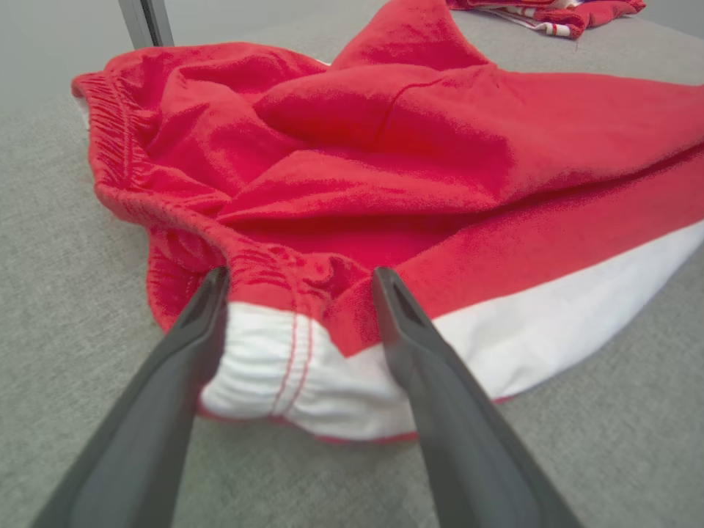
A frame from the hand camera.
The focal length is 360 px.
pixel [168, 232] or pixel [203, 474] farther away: pixel [168, 232]
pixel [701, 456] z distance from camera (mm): 124
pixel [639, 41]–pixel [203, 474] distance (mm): 473
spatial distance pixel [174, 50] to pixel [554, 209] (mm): 209
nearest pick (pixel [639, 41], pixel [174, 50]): pixel [174, 50]
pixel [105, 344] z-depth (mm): 118
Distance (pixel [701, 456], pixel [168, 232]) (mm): 196
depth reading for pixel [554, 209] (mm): 147
